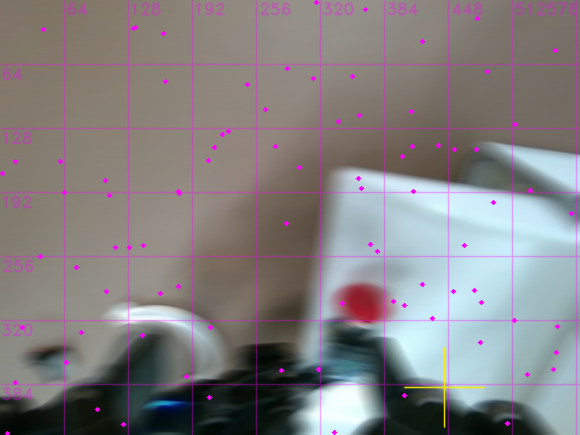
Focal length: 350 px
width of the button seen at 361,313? 3.7 cm
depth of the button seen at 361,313 26.1 cm
